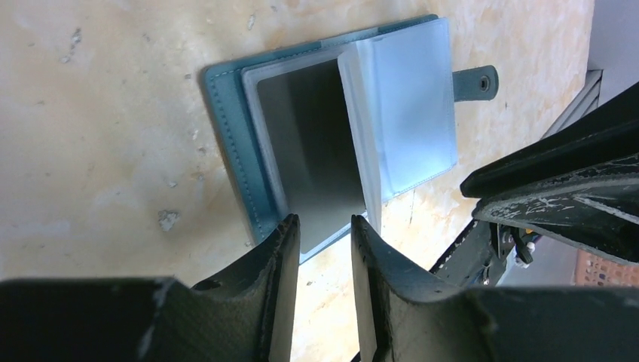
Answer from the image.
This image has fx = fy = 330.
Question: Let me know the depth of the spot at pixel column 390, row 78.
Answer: Around 18.1 centimeters.

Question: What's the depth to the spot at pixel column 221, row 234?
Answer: Around 14.1 centimeters.

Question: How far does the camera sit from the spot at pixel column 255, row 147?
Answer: Around 14.0 centimeters.

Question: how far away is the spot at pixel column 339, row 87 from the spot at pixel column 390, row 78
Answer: Around 3.7 centimeters.

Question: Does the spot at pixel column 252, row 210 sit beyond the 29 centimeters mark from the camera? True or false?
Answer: False.

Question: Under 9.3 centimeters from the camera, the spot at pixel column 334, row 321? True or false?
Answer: False.

